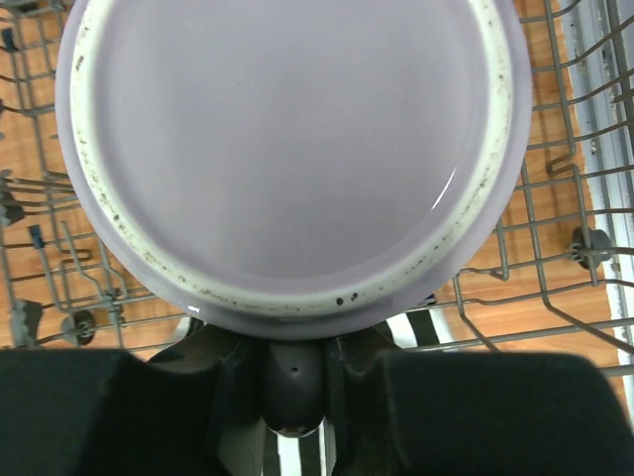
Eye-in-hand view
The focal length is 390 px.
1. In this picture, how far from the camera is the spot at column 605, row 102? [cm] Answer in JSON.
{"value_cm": 29.7}
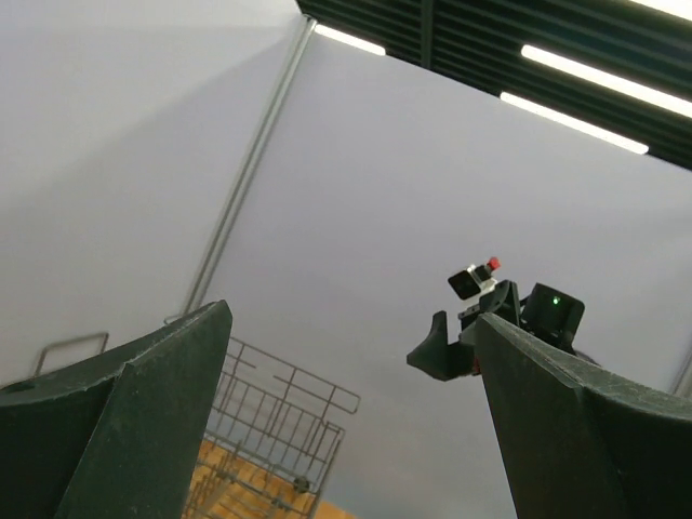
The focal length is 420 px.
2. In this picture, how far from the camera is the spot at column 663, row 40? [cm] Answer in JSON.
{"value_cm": 201.6}
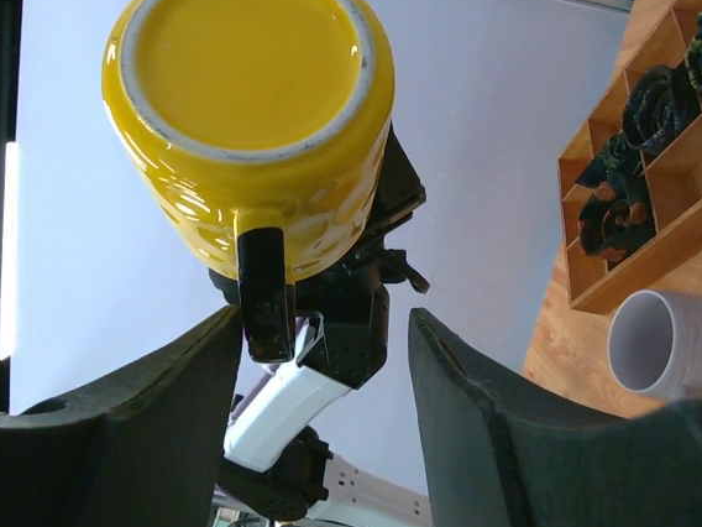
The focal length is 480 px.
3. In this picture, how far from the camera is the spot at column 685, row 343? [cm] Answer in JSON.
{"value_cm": 37.5}
